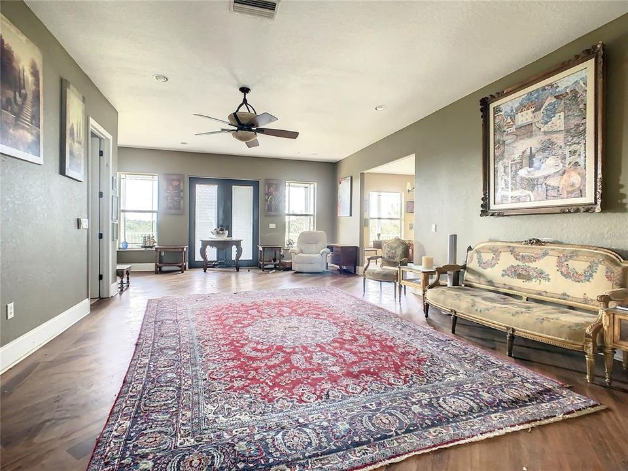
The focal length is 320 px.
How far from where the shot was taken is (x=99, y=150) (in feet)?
15.4

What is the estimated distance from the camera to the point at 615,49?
2.79 meters

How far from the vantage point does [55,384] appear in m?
2.14

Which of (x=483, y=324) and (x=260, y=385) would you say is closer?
(x=260, y=385)

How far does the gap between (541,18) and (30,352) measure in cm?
514

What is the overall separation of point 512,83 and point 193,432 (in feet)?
14.8

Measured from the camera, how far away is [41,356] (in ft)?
8.53

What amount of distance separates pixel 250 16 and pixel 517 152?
3083 mm

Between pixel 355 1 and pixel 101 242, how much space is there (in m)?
4.52

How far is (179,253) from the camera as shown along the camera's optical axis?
7852 mm

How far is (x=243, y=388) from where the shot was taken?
6.83 feet

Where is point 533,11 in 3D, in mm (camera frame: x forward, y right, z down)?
(2689, 1827, -1865)

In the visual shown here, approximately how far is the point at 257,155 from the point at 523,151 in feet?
20.5

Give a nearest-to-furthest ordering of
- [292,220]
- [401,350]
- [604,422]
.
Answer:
[604,422] → [401,350] → [292,220]

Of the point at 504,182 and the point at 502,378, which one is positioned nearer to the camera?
the point at 502,378

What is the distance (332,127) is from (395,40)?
2.89 metres

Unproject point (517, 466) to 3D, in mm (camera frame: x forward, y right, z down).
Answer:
(1437, 903, 1028)

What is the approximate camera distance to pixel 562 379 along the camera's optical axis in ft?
7.51

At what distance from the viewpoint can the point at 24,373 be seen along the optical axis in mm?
2303

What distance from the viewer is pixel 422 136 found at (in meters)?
5.36

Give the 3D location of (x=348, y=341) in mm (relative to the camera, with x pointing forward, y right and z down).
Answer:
(2955, 314, 972)

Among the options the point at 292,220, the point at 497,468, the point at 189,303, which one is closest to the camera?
the point at 497,468

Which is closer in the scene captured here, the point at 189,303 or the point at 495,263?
the point at 495,263
